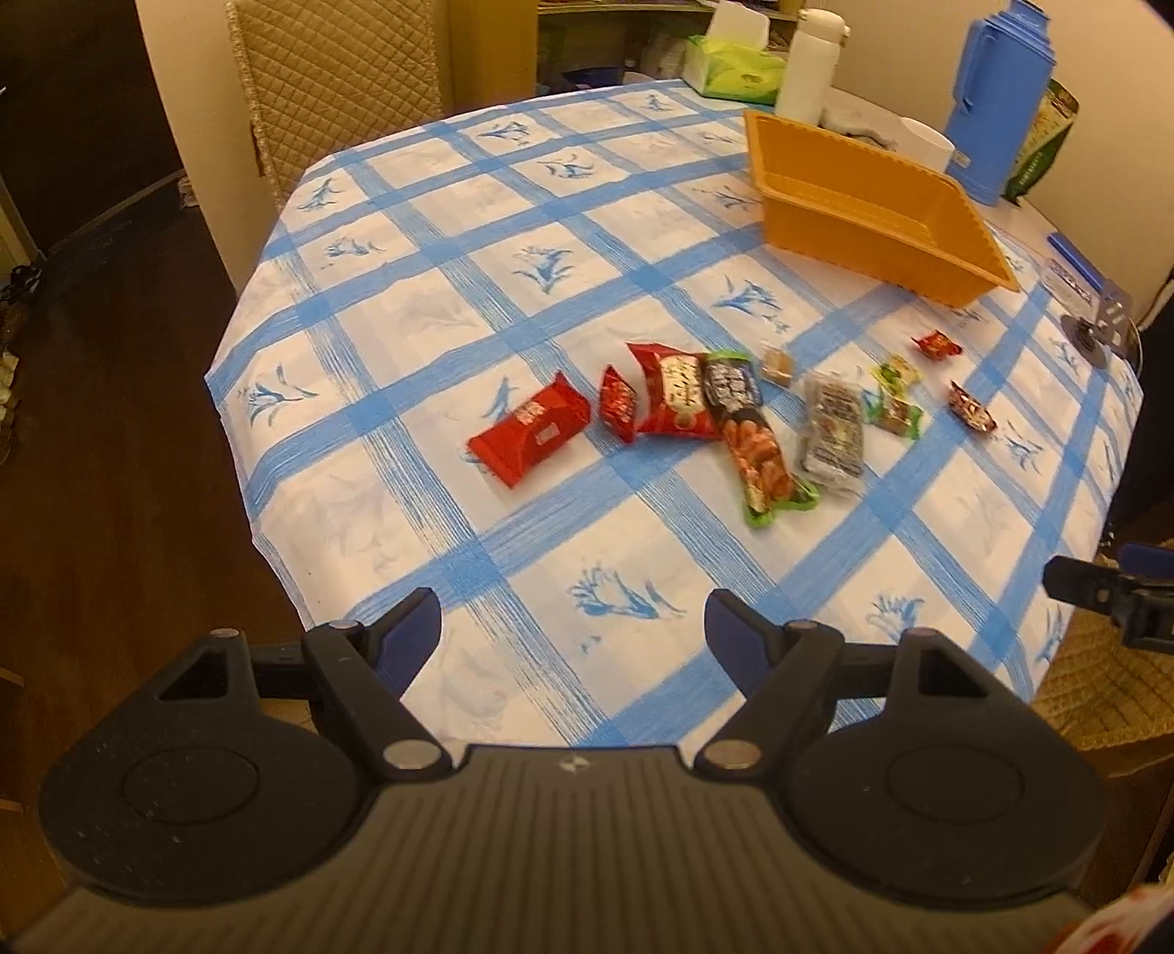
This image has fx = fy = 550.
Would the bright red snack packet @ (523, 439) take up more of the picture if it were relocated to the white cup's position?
No.
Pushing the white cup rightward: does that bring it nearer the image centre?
No.
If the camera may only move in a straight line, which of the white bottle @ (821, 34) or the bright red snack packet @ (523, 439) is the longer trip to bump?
The white bottle.
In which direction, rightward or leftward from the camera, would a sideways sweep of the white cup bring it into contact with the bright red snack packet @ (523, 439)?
Leftward.
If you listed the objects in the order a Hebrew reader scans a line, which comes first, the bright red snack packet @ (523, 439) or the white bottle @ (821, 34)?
The white bottle.
